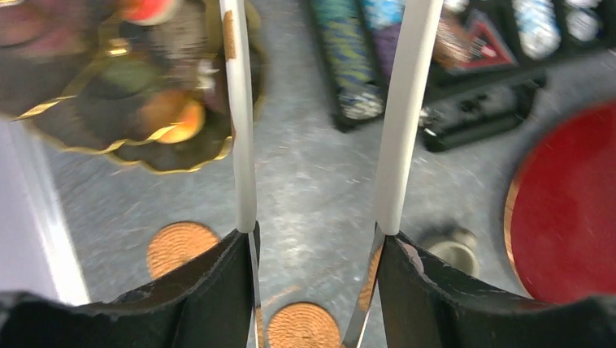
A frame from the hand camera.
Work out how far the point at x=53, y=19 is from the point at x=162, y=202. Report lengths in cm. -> Close to 29.1 centimetres.
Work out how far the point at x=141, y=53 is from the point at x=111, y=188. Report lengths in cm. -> Close to 22.1 centimetres.
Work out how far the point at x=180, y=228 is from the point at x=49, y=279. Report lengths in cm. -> Close to 24.4 centimetres.
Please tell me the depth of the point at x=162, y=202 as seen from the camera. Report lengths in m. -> Looks like 0.470 metres.
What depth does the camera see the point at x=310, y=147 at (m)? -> Looks like 0.451 metres.
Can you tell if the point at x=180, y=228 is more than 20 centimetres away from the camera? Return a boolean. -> True
